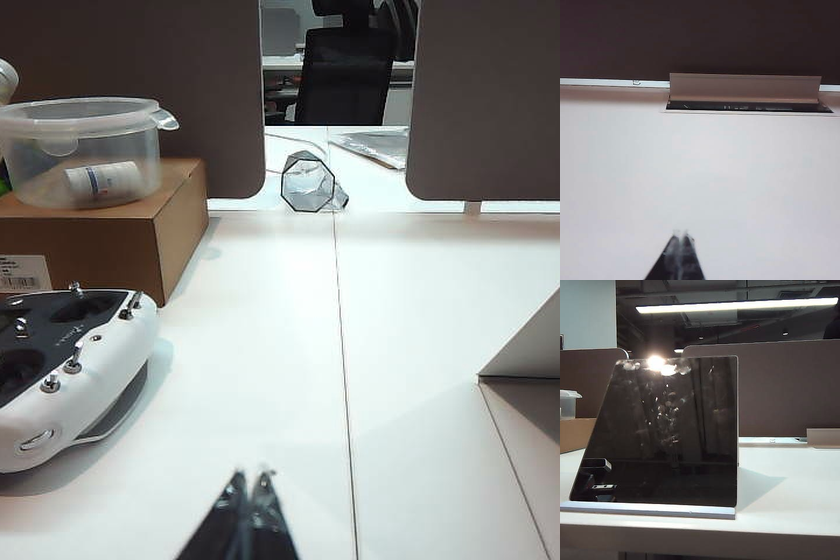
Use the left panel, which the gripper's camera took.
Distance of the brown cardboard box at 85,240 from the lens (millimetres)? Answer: 503 mm.
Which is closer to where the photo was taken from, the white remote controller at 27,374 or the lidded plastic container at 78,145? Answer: The white remote controller.
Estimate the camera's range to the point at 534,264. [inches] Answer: 23.4 in.
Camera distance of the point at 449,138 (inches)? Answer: 27.8 in.
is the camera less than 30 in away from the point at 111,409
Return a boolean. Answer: True
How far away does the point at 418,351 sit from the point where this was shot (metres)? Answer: 0.440 m.
